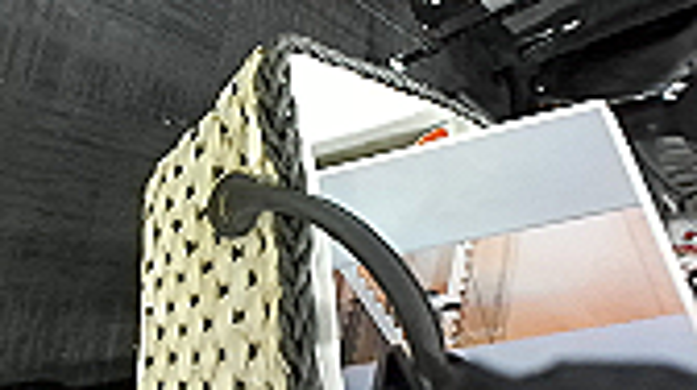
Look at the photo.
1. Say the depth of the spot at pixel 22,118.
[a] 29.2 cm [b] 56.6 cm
b
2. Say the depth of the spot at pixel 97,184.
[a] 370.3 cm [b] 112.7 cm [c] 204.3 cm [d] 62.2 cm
d
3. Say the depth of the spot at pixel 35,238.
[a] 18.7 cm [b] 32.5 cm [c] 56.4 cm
c
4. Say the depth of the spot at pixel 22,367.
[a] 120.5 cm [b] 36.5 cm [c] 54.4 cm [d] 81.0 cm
c
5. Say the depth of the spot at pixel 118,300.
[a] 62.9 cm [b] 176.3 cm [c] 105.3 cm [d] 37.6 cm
a
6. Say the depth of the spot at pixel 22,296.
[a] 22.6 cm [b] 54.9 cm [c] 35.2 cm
b
